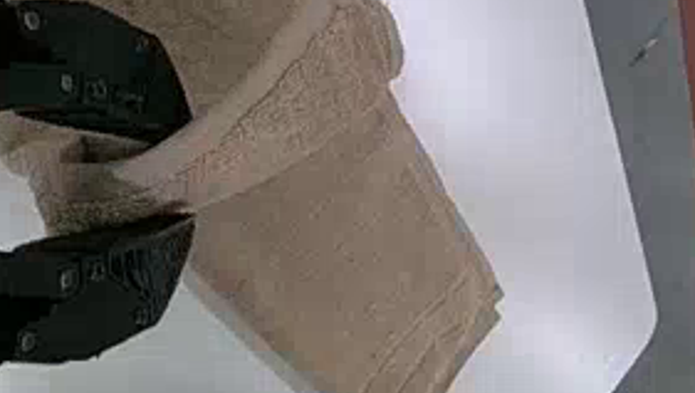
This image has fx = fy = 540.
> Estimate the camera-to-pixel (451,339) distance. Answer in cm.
44.4 cm
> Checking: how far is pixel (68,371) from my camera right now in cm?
31.1 cm
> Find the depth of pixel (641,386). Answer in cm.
277.9 cm
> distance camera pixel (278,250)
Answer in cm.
34.1 cm
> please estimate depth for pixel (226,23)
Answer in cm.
28.9 cm
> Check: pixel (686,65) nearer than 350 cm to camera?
Yes
